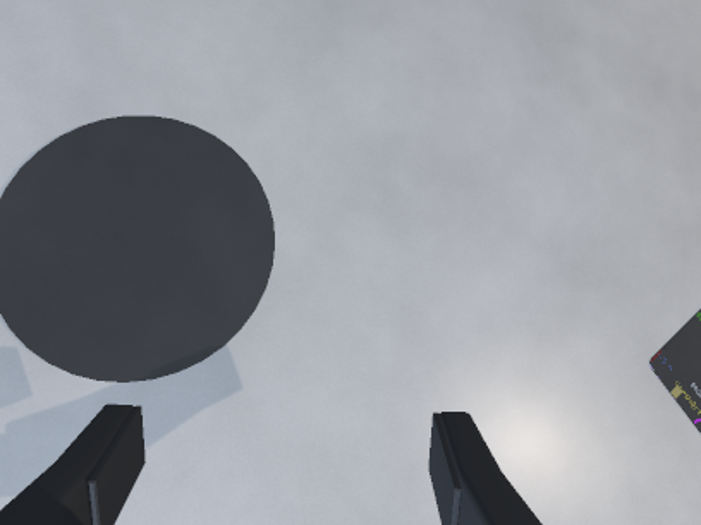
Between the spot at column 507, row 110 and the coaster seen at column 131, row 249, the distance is 18.2 cm.
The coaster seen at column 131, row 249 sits 19.5 cm from the camera.
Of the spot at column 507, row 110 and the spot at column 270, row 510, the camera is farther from the spot at column 507, row 110.
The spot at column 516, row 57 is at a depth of 25.4 cm.
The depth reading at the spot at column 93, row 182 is 19.6 cm.
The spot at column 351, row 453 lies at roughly 20.5 cm from the camera.
